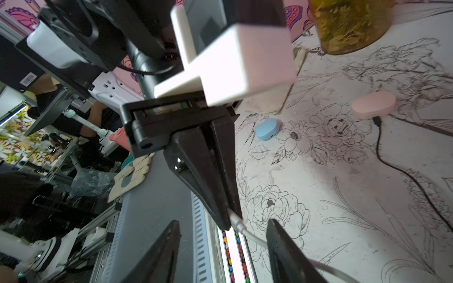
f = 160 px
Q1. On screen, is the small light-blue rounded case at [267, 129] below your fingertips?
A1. No

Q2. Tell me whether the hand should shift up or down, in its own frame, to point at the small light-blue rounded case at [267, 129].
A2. Down

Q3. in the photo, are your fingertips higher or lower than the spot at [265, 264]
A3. Higher

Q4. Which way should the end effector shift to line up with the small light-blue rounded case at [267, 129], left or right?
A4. Right

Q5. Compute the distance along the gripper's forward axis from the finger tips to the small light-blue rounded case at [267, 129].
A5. 30 centimeters

